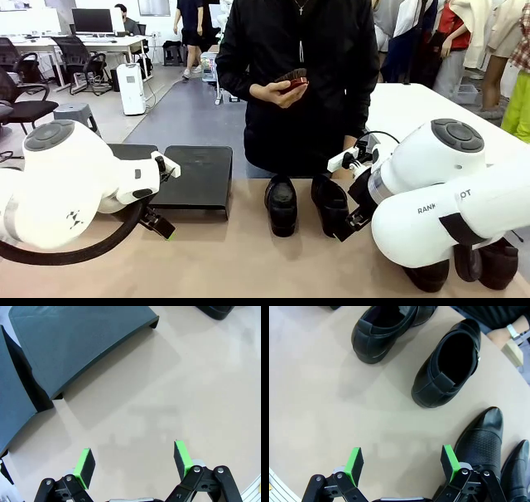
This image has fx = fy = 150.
Is the shoes near 446,367 nearer than 400mm to the camera or not? Answer yes or no.
Yes
From where this photo was taken, how far away is pixel 290,403? A rough figure will do.
Roughly 237mm
How far into the scene is pixel 497,350, counting from the camera? A rough figure will do.
Roughly 335mm
What's the z-distance of pixel 273,435 from the camera? A rough figure will do.
Roughly 220mm
